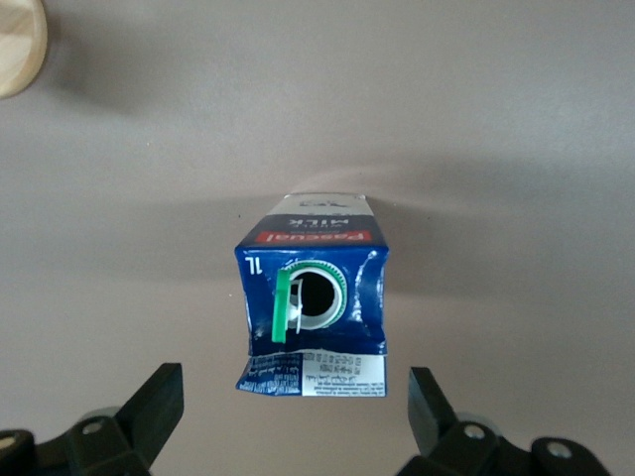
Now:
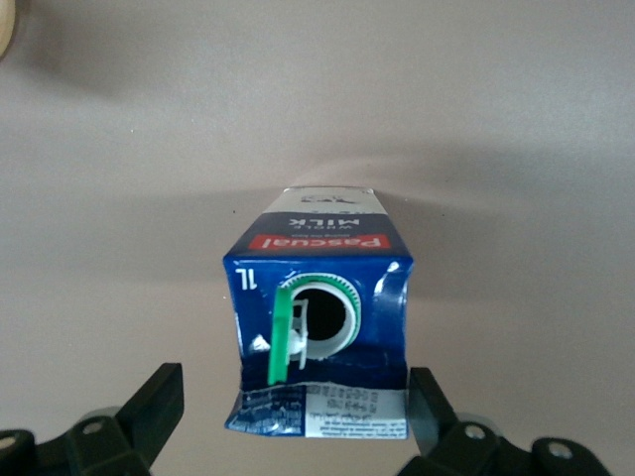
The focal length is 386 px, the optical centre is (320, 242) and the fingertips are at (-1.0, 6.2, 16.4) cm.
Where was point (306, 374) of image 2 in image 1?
[302, 343]
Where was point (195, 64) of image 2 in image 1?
[205, 85]
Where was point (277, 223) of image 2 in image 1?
[278, 223]
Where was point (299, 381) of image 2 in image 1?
[296, 349]
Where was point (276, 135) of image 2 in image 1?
[277, 147]
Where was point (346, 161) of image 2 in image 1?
[341, 170]
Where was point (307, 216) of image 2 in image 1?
[304, 217]
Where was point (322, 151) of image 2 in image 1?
[319, 161]
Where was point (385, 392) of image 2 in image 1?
[367, 357]
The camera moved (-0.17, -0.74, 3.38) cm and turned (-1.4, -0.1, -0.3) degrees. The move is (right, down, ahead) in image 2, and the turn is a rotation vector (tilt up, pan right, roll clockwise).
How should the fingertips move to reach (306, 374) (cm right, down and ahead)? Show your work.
In image 1: (302, 343)
Lens distortion: small
Corrected for the turn = (302, 343) rotated by (1.4, 0.1, 0.3) degrees = (302, 333)
Parallax in y = 333 - 374 = -41 px
Pixels from centre = 333 - 242 = 91 px
Depth = (focal length * move down - pixels from centre * move ahead) / parallax = (386 * (-0.74) - 91 * 3.38) / (-41) = (-285.64 - 307.58) / (-41) = -593.22 / (-41) = 14.5 cm
Right of the camera = (x - centre x) * depth / focal length = (306 - 320) * 14.5 / 386 = -0.5 cm
Down from the camera = (y - centre y) * depth / focal length = (374 - 242) * 14.5 / 386 = 5.0 cm
Offset = (right, down, depth) - fingertips = (-0.5, 5.0, 14.5) - (-1.0, 6.2, 16.4) = (0.5, -1.2, -1.9) cm
Between the fingers? maybe
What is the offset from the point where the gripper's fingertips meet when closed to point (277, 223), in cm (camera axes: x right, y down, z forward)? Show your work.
In image 1: (278, 223)
Lens distortion: small
Corrected for the turn = (278, 223) rotated by (1.4, 0.1, 0.3) degrees = (279, 213)
Parallax in y = 213 - 223 = -10 px
Pixels from centre = 213 - 242 = -29 px
Depth = (focal length * move down - pixels from centre * move ahead) / parallax = (386 * (-0.74) - (-29) * 3.38) / (-10) = (-285.64 - (-98.02)) / (-10) = -187.62 / (-10) = 18.8 cm
Right of the camera = (x - centre x) * depth / focal length = (277 - 320) * 18.8 / 386 = -2.1 cm
Down from the camera = (y - centre y) * depth / focal length = (223 - 242) * 18.8 / 386 = -0.9 cm
Offset = (right, down, depth) - fingertips = (-2.1, -0.9, 18.8) - (-1.0, 6.2, 16.4) = (-1.1, -7.1, 2.4) cm
Between the fingers? no
